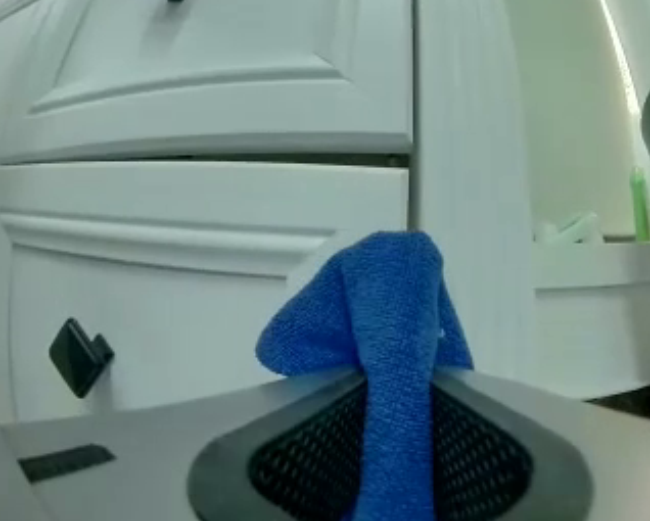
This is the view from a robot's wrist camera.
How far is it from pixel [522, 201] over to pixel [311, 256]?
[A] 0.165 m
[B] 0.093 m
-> [B] 0.093 m
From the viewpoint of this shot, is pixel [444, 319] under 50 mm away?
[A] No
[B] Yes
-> [A] No
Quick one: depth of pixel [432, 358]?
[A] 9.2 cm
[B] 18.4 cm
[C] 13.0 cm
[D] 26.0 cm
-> [A] 9.2 cm
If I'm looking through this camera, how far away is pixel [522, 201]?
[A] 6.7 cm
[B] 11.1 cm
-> [B] 11.1 cm
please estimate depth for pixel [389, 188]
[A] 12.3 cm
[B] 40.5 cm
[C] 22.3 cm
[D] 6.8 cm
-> [A] 12.3 cm
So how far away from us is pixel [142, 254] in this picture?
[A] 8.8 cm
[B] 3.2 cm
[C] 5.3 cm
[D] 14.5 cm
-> [D] 14.5 cm
